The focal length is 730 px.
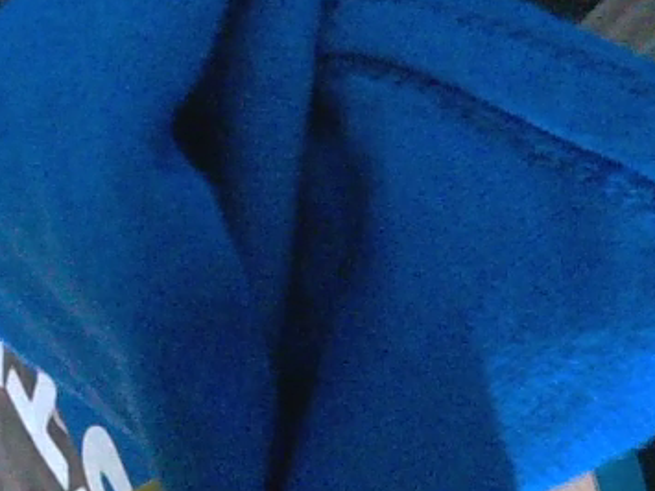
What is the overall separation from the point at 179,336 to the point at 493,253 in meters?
0.03

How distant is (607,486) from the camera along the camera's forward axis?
0.39 meters

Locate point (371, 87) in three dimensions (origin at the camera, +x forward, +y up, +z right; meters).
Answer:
(0.080, 0.017, 0.005)

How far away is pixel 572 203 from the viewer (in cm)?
7.1

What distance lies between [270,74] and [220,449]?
40 mm

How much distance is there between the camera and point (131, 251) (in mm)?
72

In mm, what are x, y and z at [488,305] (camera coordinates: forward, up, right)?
(72, -6, 15)

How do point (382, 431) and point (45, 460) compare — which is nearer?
point (382, 431)

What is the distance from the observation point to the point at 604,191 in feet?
0.23

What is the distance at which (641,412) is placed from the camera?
2.80 inches

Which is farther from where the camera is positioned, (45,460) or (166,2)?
(45,460)

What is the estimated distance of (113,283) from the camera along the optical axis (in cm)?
7.2

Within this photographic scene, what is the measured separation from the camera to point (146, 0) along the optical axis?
0.256ft

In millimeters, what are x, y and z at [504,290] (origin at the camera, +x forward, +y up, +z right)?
(72, -4, 17)

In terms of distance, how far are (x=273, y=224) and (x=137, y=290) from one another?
0.02m

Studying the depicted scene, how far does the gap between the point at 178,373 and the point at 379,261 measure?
0.02 m

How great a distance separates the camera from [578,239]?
7.1cm

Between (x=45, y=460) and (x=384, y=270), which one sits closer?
(x=384, y=270)

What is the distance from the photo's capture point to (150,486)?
0.08m

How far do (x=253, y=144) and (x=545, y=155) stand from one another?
0.03 meters
